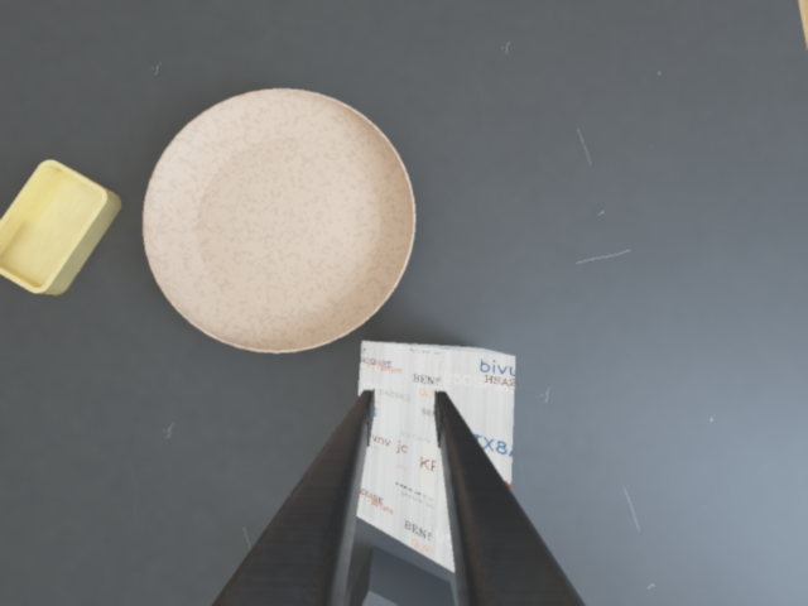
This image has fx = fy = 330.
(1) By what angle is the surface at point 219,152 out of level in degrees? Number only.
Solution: 19
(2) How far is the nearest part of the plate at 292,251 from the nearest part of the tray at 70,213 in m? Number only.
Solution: 0.040
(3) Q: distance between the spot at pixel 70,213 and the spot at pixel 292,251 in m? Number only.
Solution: 0.197
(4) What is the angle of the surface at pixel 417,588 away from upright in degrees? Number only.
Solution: 0
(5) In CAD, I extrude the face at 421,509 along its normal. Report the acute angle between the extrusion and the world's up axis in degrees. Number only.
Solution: 41
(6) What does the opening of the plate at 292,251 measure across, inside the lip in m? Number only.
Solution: 0.222
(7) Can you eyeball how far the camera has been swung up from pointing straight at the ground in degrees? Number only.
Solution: 5
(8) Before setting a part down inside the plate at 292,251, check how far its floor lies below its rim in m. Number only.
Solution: 0.022
